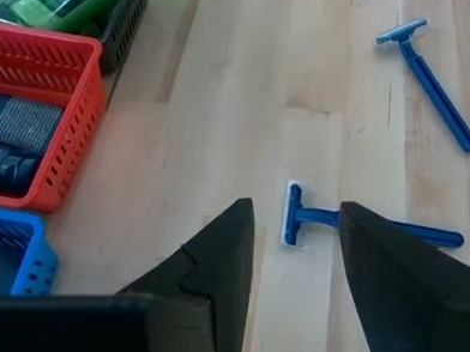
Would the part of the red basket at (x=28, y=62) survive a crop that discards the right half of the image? Yes.
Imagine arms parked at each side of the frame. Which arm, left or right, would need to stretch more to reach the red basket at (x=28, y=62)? Right.
